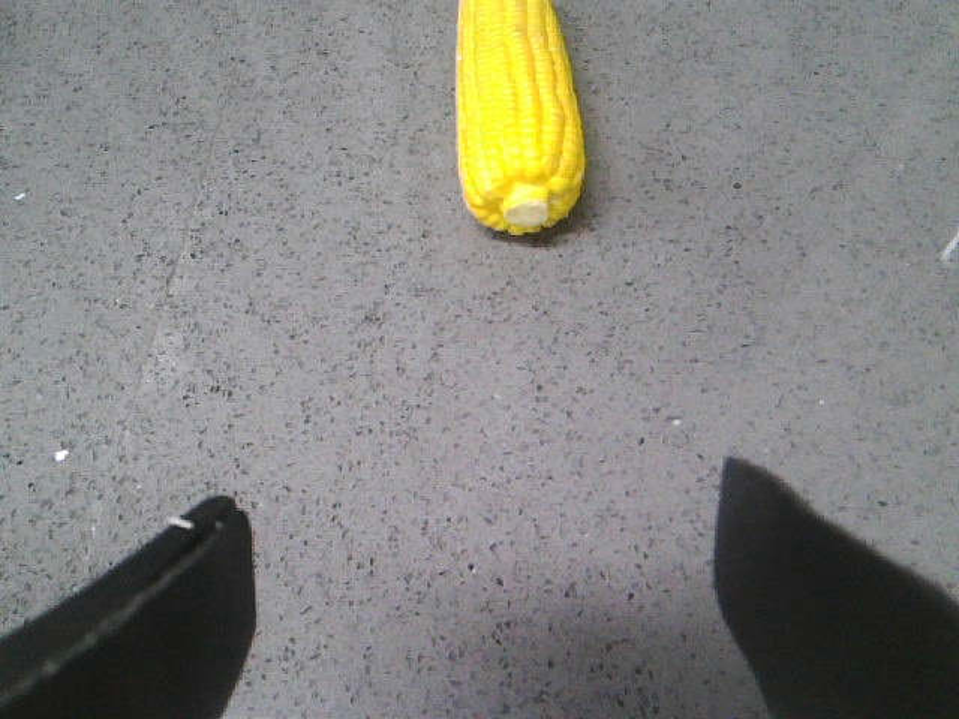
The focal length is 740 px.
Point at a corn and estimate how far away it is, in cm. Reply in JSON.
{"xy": [517, 111], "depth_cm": 28.7}
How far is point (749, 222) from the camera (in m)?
0.31
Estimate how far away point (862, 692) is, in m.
0.08
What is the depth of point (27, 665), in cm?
7.1
